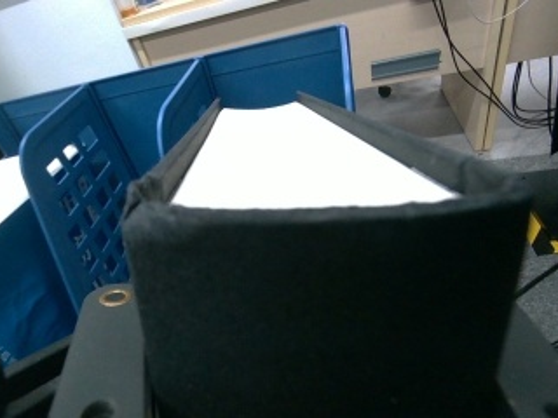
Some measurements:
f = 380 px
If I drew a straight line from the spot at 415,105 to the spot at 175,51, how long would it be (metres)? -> The straight-line distance between the spot at 415,105 and the spot at 175,51 is 1.105 meters.
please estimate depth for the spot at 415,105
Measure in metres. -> The spot at 415,105 has a depth from the camera of 1.795 meters.
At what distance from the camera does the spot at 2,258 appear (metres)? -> Measured from the camera, the spot at 2,258 is 0.185 meters away.
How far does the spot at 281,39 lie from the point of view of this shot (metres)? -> The depth of the spot at 281,39 is 0.213 meters.
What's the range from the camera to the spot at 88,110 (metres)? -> In this image, the depth of the spot at 88,110 is roughly 0.236 meters.
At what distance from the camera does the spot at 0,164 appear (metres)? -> Relative to the camera, the spot at 0,164 sits at a depth of 0.239 meters.
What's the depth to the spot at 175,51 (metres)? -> The range from the camera to the spot at 175,51 is 1.303 meters.
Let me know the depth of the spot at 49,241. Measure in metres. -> The distance from the camera to the spot at 49,241 comes out to 0.196 meters.
